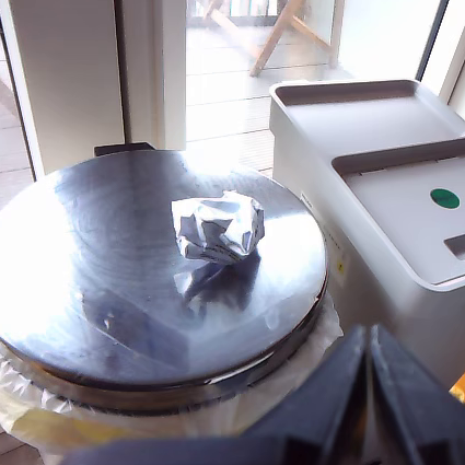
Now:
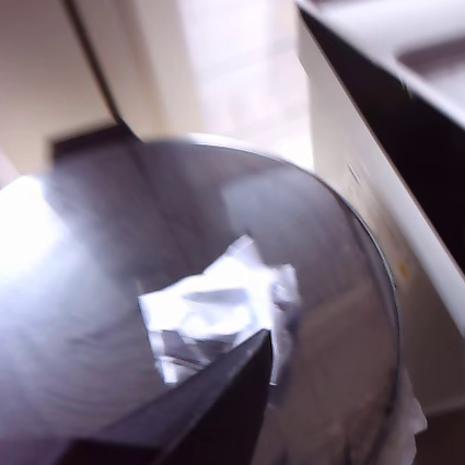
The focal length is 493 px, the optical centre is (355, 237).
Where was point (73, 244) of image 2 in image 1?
[115, 197]
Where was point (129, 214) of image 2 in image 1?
[153, 188]
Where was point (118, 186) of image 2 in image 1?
[147, 173]
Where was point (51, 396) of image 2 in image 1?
[96, 265]
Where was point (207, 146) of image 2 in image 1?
[206, 163]
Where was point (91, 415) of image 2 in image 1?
[123, 276]
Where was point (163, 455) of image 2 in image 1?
on the gripper
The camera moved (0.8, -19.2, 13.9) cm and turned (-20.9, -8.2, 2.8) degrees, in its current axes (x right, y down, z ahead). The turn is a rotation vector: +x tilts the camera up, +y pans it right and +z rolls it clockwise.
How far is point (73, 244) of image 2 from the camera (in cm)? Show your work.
Same point in image 1: (115, 197)
Lens distortion: small
Without the rotation = (115, 197) rotated by (20.9, 8.2, -2.8) degrees = (173, 21)
Disparity in y = 21 - 244 = -223 px
Pixels from centre = 21 - 237 = -216 px
Depth = (focal length * move down - pixels from centre * move ahead) / disparity = (493 * (-19.2) - (-216) * 13.9) / (-223) = (-9465.6 - (-3002.4)) / (-223) = -6463.2 / (-223) = 29.0 cm
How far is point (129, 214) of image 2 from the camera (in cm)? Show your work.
Same point in image 1: (153, 188)
Lens distortion: small
Without the rotation = (153, 188) rotated by (20.9, 8.2, -2.8) degrees = (209, 7)
Disparity in y = 7 - 214 = -207 px
Pixels from centre = 7 - 237 = -230 px
Depth = (focal length * move down - pixels from centre * move ahead) / disparity = (493 * (-19.2) - (-230) * 13.9) / (-207) = (-9465.6 - (-3197)) / (-207) = -6268.6 / (-207) = 30.3 cm
